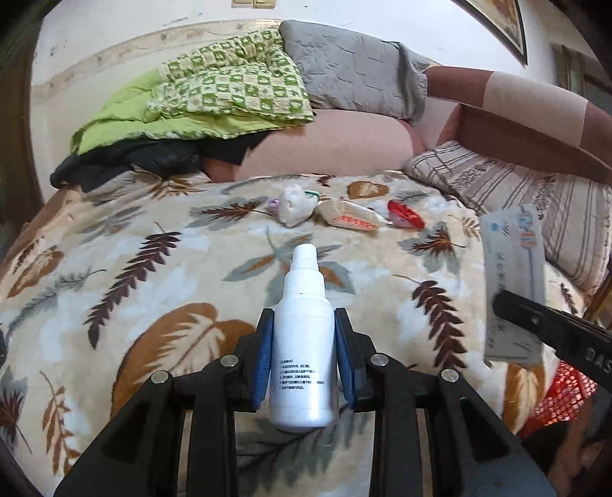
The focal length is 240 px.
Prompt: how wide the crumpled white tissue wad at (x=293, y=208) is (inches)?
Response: 2

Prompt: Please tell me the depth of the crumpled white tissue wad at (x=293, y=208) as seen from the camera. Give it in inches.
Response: 14

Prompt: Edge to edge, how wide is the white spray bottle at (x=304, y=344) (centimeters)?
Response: 3

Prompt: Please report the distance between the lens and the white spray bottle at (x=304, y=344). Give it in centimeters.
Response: 9

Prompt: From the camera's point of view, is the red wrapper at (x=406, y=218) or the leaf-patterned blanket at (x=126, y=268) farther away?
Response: red wrapper

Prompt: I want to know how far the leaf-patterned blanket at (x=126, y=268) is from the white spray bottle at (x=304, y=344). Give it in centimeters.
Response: 28

